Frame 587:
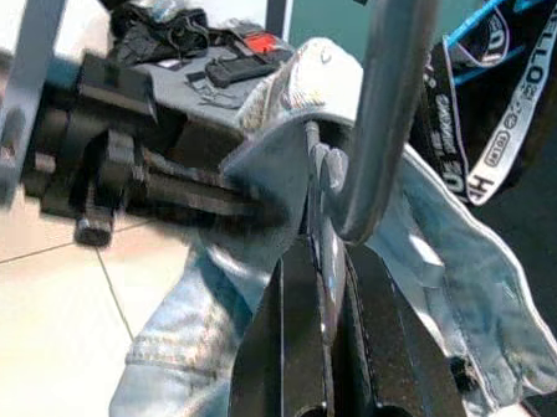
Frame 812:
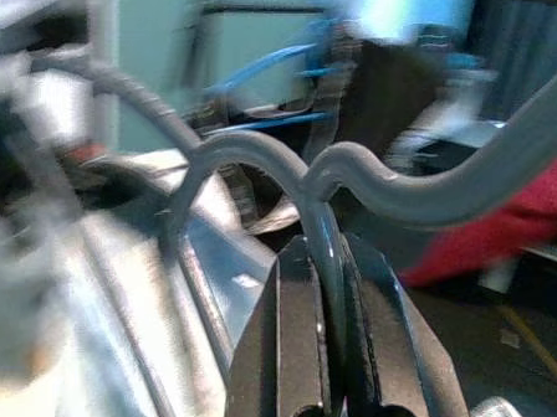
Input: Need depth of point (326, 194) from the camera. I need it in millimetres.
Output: 85 mm
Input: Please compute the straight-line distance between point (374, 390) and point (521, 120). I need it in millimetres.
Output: 40 mm
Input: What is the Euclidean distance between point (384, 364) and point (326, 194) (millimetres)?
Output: 29 mm
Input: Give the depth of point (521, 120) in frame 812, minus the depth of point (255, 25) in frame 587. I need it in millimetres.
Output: -1174 mm
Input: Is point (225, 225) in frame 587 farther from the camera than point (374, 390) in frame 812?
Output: yes
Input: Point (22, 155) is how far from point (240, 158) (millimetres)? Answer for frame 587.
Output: 71 mm
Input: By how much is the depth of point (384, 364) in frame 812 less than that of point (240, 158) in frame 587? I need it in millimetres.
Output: 91 mm
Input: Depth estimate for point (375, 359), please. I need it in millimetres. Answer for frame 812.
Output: 69 mm
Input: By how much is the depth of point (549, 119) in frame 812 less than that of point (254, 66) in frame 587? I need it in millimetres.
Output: 1000 mm
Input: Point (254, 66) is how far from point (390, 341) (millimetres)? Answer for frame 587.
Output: 1043 mm
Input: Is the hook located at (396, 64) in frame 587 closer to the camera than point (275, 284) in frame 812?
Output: yes
